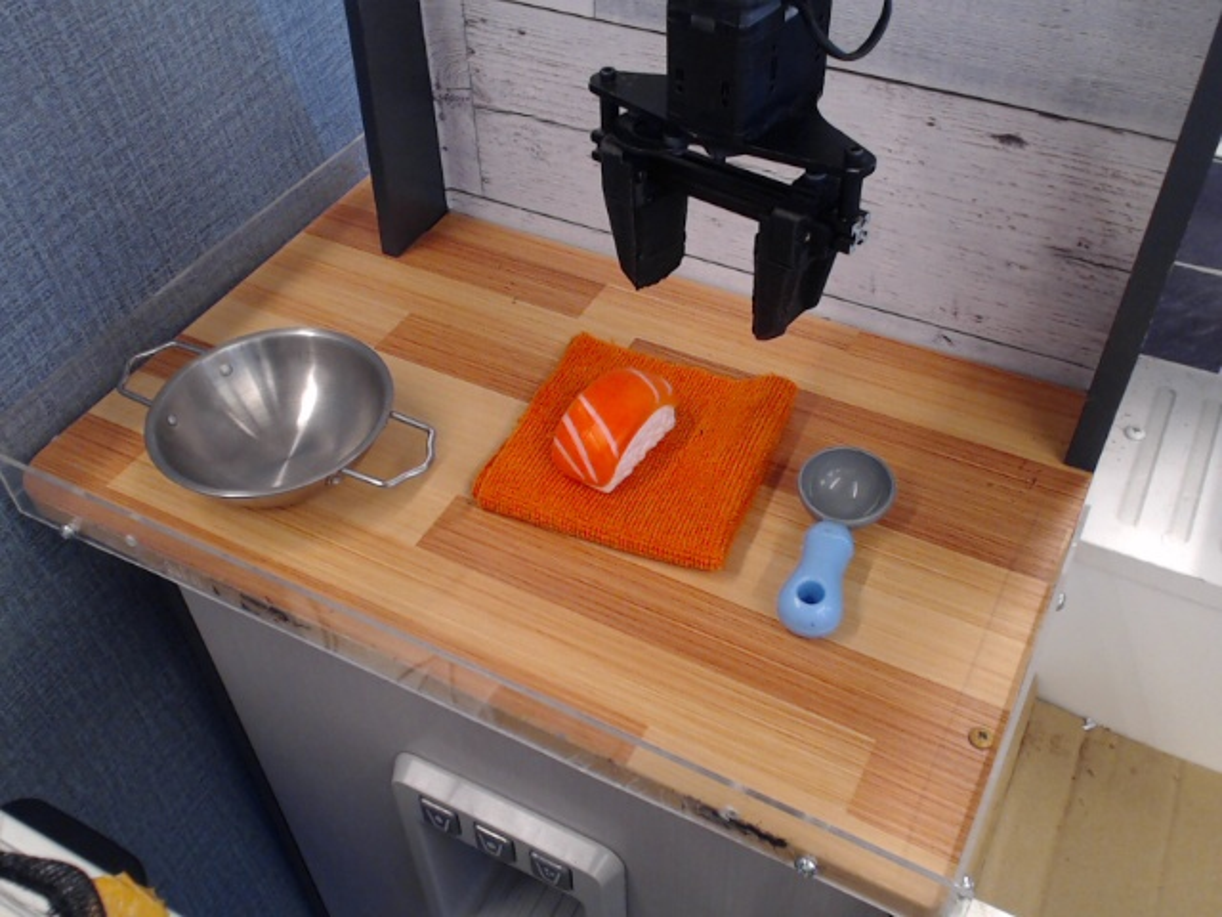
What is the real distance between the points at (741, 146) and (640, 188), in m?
0.048
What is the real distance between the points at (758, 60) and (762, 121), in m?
0.021
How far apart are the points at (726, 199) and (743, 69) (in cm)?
4.7
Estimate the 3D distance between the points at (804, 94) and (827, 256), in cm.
5.0
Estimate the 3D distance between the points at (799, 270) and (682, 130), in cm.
5.5
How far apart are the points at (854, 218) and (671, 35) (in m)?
0.075
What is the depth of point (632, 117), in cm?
38.0
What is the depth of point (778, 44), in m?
0.334
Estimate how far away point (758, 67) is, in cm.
33.2
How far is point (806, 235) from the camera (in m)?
0.345
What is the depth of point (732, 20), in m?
0.319
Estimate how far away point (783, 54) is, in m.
0.339
